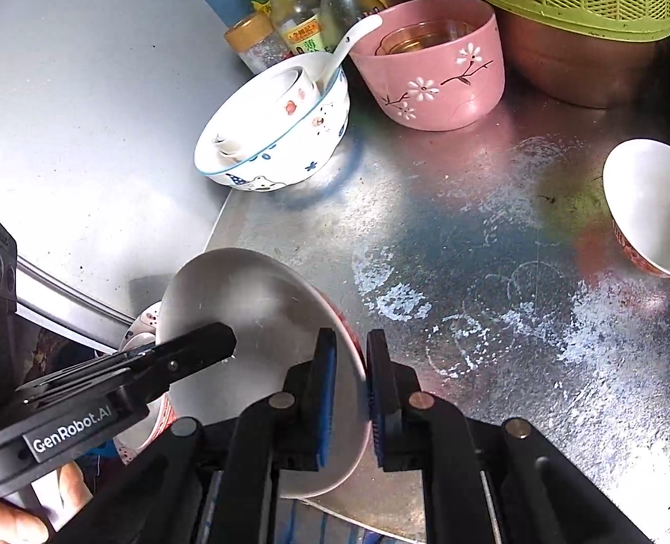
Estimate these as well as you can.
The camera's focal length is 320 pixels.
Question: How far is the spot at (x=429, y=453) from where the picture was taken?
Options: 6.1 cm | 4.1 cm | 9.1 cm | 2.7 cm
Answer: 6.1 cm

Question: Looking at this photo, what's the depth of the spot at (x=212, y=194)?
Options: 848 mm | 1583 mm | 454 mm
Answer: 454 mm

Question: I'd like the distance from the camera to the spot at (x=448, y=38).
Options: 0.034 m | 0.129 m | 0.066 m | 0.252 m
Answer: 0.252 m

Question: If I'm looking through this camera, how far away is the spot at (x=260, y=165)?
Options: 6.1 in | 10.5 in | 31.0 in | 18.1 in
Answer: 10.5 in

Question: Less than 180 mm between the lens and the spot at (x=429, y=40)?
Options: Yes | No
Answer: No

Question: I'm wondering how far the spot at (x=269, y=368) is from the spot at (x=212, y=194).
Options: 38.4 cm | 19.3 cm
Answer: 38.4 cm

